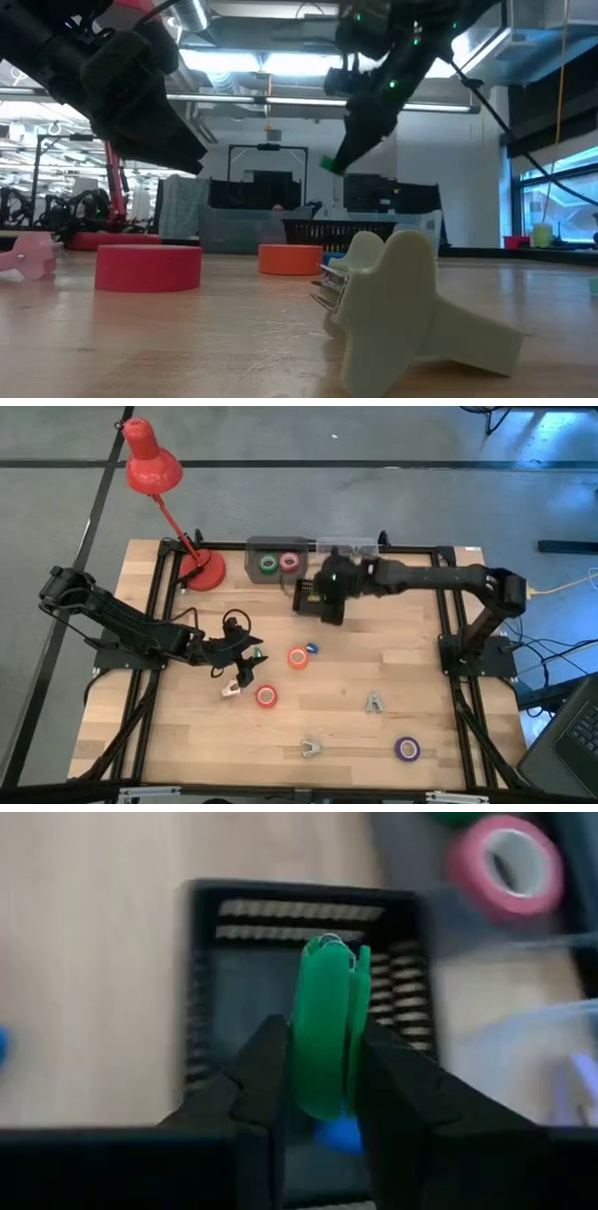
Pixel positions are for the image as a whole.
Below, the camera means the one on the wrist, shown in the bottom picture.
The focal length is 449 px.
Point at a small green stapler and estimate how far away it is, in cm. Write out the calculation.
Location: (327, 1012)
Edge pixels: (292, 1023), (362, 1031)
Apparent size = √((362 − 292)² + (1031 − 1023)²) = 70 px
Actual size ≈ 1.5 cm
Distance = focal length × actual size / apparent size = 449 × 1.5 / 70 = 9.6 cm
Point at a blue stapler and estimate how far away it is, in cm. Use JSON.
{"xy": [340, 1130], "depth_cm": 20.7}
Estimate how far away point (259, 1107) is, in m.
0.063
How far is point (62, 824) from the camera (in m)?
0.234
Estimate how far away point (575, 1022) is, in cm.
27.3
